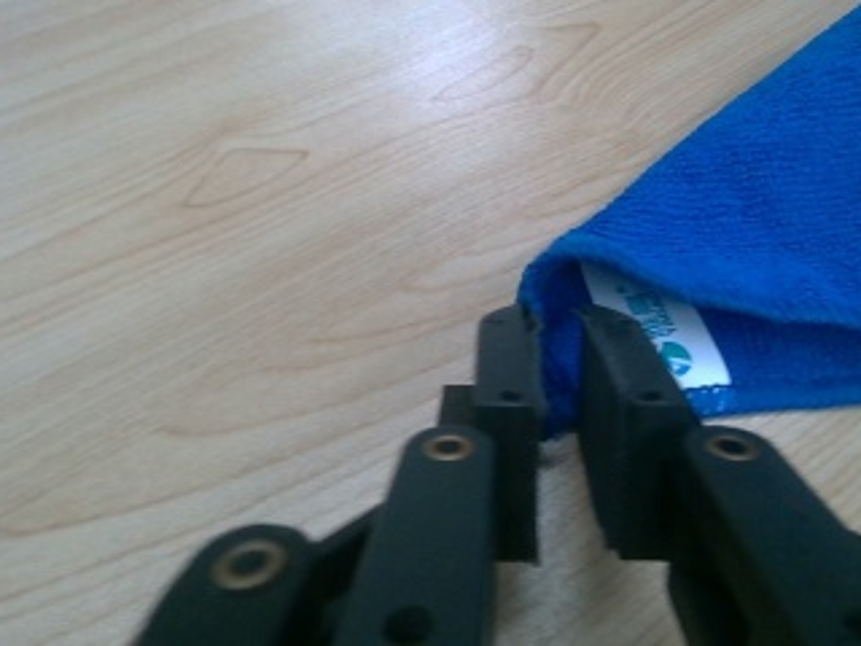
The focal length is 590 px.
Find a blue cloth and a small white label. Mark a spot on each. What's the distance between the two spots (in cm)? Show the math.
Blue cloth: at (846, 216), depth: about 11.2 cm
Small white label: at (671, 324), depth: about 10.0 cm
Offset in the image plane: about 4.3 cm
Depth offset = 11.2 - 10.0 = 1.2 cm
Distance = sqrt(offset in the image plane^2 + depth offset^2) = sqrt(4.3^2 + 1.2^2) = 4.5 cm
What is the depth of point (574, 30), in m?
0.18
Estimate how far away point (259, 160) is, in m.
0.14
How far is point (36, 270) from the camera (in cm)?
12.5
